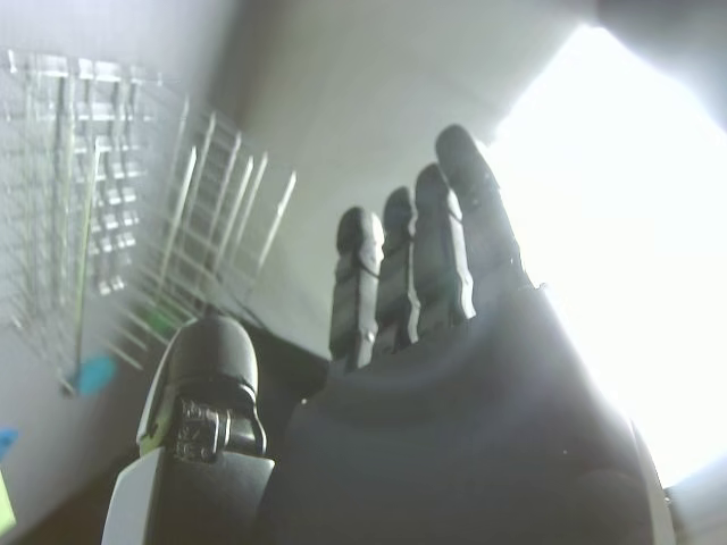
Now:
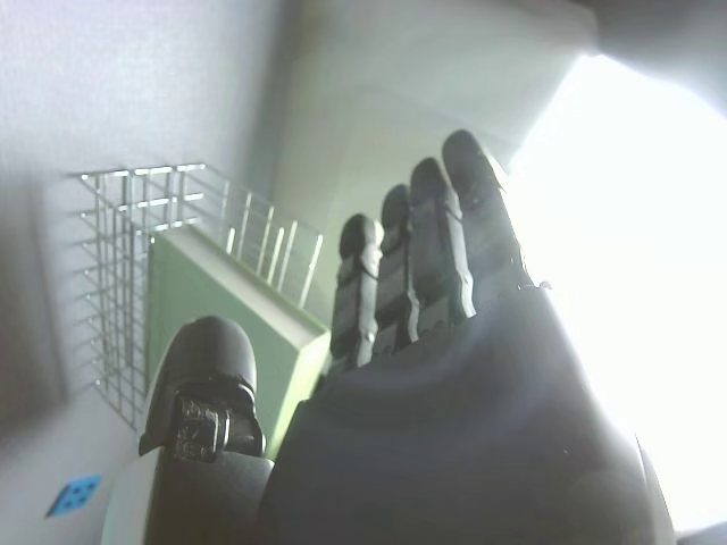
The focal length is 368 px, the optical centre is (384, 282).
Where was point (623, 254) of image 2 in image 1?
[587, 235]
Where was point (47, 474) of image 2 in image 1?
out of view
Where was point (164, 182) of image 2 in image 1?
[110, 93]
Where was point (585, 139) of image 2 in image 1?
[571, 114]
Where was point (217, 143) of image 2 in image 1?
[178, 58]
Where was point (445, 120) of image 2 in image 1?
[435, 73]
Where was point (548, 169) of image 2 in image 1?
[530, 141]
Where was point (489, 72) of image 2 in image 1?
[486, 27]
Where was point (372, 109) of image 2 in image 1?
[357, 48]
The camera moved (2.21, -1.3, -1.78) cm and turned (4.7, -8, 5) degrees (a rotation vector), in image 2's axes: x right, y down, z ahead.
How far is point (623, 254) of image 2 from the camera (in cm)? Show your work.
Same point in image 1: (587, 235)
Lens distortion: small
Without the rotation = (587, 235) rotated by (-4.7, 8, -5) degrees = (653, 241)
Disparity in x = 653 - 623 = 30 px
Pixels from centre = 653 - 384 = 269 px
Depth = (focal length × move right - pixels from centre × move ahead) / disparity = (368 × 2.21 - 269 × (-1.78)) / 30 = (813.28 - (-478.82)) / 30 = 1292.1 / 30 = 43.1 cm
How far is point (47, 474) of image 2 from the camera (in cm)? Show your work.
Same point in image 1: out of view, so can't triangulate
Estimated depth ≈ 39.1 cm
